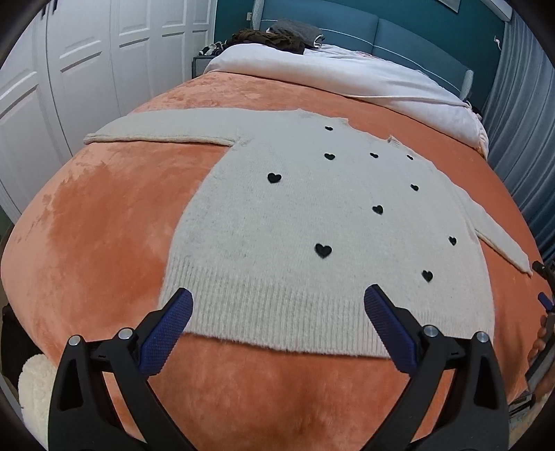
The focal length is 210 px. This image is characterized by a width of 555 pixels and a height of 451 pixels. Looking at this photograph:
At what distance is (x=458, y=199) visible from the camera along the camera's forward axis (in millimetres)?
381

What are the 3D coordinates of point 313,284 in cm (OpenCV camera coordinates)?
(3.7, 5.9, 21.0)

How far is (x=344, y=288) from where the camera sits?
0.694 ft

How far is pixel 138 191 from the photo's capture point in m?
0.260

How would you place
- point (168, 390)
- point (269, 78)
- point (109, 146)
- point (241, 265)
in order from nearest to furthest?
point (168, 390) < point (241, 265) < point (109, 146) < point (269, 78)

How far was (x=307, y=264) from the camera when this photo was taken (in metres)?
0.223

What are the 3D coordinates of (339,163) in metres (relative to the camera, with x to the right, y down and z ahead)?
(0.111, -0.111, 0.360)

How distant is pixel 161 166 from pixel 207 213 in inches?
5.78

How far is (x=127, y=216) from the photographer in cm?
23.1

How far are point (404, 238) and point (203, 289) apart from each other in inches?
10.57

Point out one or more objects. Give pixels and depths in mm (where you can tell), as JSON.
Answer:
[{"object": "white duvet", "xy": [347, 80], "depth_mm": 713}, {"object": "teal headboard", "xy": [416, 38]}, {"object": "orange blanket", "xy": [104, 215], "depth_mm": 223}, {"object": "small cream knit sweater", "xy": [295, 215], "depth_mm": 265}]

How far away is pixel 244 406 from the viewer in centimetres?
13.0

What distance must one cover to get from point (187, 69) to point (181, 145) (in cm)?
160.5

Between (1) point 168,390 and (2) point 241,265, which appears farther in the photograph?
(2) point 241,265

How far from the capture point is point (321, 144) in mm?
397

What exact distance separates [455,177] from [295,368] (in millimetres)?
694

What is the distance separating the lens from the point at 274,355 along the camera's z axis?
164 mm

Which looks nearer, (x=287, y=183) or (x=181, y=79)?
(x=287, y=183)
